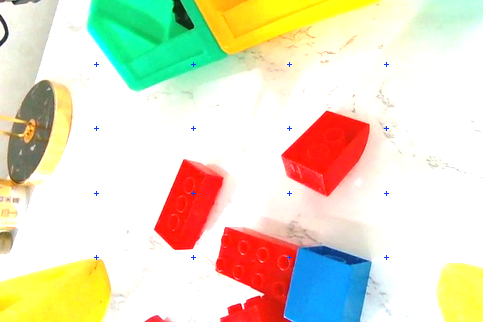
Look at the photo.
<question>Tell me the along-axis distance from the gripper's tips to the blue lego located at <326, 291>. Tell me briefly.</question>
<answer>5.4 centimetres.</answer>
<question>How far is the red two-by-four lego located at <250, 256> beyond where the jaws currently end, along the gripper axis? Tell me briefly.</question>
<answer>Roughly 9.6 centimetres ahead of the tips.</answer>
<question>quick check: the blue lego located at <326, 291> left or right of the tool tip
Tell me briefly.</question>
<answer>Right, that's it.</answer>
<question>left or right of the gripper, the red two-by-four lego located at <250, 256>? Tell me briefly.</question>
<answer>Easy: left.</answer>
